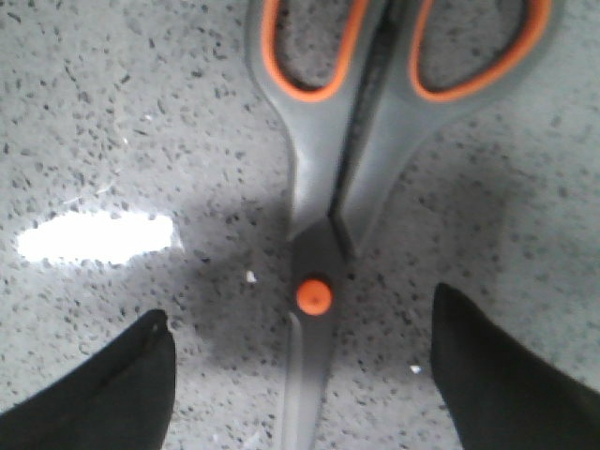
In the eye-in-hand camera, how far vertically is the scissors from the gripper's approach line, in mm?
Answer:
Up: 29 mm.
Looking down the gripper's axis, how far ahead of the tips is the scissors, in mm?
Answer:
Roughly 28 mm.
